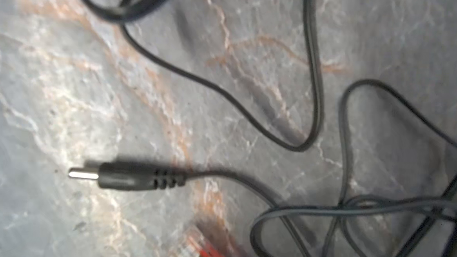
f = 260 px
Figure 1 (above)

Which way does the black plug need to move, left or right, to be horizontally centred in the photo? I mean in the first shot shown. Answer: Right
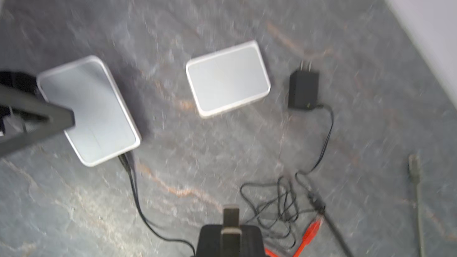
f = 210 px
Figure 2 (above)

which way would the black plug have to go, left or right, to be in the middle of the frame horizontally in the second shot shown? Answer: Left
